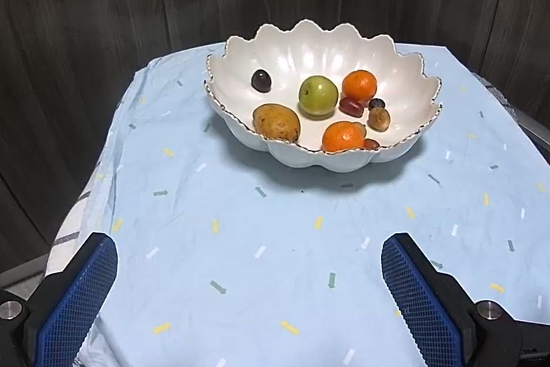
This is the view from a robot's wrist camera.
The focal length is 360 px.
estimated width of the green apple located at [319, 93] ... 5 cm.
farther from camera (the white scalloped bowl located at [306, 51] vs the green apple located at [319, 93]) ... The white scalloped bowl.
